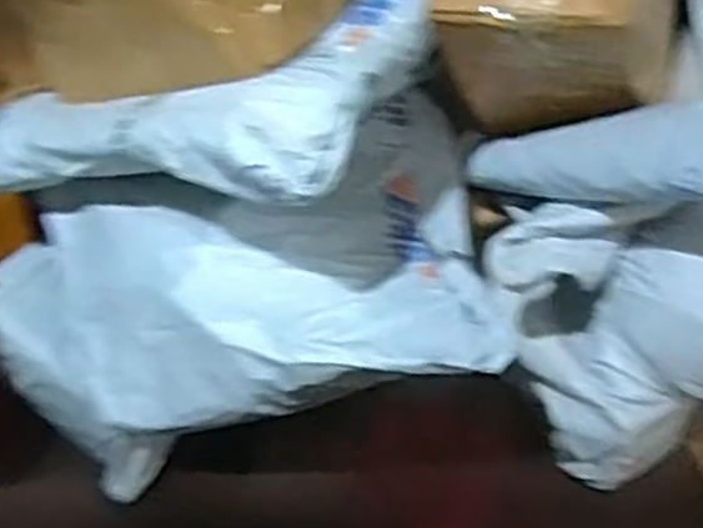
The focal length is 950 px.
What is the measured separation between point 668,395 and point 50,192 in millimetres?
500

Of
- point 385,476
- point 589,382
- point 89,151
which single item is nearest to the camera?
point 89,151

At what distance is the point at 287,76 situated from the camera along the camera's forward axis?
0.582m

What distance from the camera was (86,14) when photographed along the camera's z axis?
650 millimetres

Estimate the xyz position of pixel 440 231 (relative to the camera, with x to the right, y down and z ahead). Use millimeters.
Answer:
(68, -24, 725)

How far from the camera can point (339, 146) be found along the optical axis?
571mm

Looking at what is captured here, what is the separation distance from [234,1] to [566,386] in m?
0.394

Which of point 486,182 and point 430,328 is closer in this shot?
point 430,328

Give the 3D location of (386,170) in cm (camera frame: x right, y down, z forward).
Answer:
(2.7, -7.3, 74.5)

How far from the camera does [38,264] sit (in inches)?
29.91

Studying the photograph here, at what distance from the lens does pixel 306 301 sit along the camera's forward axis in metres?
0.648

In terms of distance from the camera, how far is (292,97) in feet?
1.849

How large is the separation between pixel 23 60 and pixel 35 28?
0.034 metres

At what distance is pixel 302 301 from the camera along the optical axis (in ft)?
2.125

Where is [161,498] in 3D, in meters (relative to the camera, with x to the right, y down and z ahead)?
(-0.174, 0.216, 0.859)

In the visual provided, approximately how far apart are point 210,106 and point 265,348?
0.164 metres

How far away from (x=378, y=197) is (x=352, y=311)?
0.120 metres

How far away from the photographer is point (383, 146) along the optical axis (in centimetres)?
75.2

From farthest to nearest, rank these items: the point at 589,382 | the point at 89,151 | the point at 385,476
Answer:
the point at 385,476, the point at 589,382, the point at 89,151

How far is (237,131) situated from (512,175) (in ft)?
0.845

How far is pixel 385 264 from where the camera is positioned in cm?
69.7

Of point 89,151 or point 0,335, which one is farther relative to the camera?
point 0,335

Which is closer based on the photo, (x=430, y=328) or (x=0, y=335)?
(x=430, y=328)
